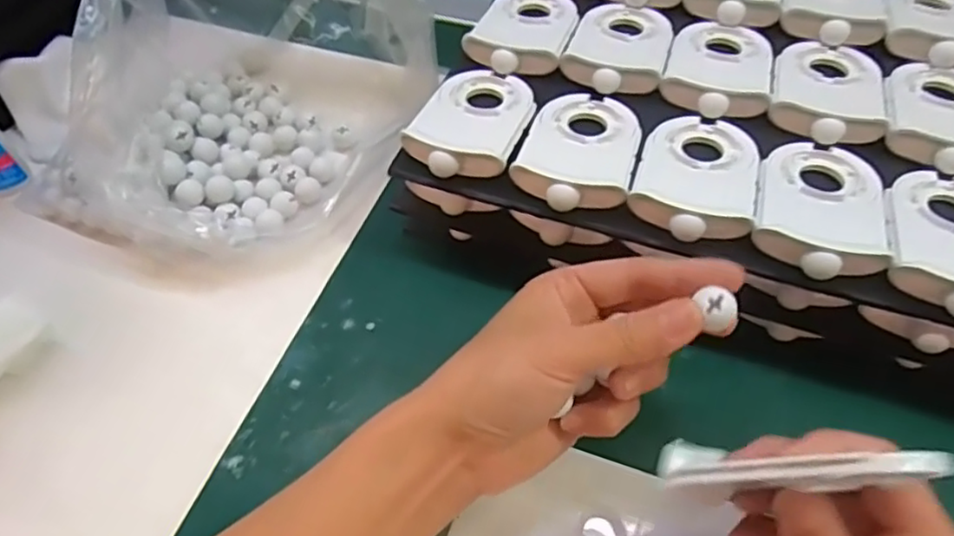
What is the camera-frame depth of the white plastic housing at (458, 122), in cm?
36.3
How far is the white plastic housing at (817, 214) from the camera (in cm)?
31.7
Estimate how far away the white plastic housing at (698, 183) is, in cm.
33.1
